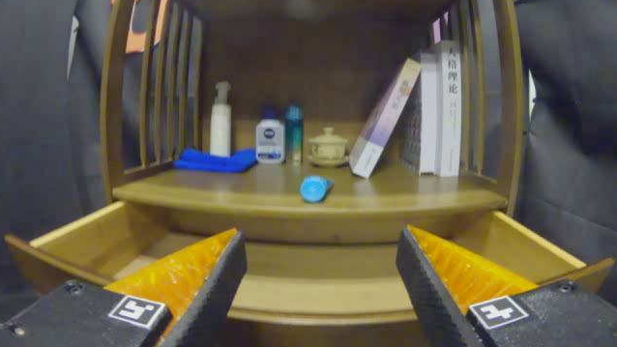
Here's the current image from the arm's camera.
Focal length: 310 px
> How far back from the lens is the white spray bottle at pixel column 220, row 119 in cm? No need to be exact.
64 centimeters.
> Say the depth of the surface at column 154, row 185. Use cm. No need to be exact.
44 centimeters.
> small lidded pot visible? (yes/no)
Yes.
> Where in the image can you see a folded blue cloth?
column 213, row 162
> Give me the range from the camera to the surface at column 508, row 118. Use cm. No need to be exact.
34 centimeters.
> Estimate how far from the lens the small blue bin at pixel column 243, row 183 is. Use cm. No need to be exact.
I can't answer that: there isn't a small blue bin in the photo.
